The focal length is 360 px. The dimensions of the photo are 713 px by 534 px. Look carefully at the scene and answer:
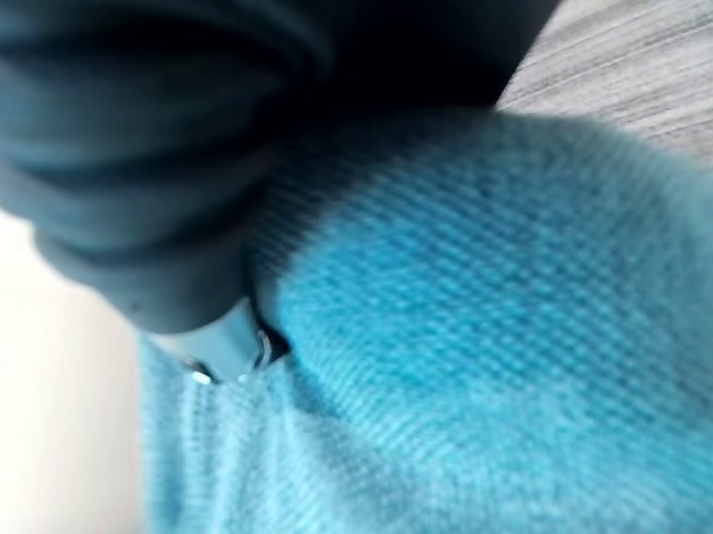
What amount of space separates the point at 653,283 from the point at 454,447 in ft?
0.17

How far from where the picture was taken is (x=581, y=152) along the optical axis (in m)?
0.07

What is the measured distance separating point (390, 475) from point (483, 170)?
0.08 meters

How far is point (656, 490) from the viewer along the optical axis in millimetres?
71

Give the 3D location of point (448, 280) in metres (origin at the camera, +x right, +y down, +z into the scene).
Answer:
(0.019, 0.003, 0.075)

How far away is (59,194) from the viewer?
64 mm

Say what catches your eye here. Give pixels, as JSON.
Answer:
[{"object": "fabric", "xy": [503, 339]}]

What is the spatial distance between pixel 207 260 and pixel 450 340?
0.190ft

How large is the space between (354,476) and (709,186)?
10.4cm

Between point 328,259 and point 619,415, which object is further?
point 328,259

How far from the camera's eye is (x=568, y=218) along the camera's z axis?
0.07m

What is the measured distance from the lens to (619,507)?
7.3cm

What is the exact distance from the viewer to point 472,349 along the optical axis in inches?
2.97

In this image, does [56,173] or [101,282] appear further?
[101,282]

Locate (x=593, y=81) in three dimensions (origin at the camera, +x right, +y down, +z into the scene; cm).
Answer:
(25.3, -19.9, 41.1)

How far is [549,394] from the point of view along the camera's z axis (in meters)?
0.07

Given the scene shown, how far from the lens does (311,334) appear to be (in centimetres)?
9.4
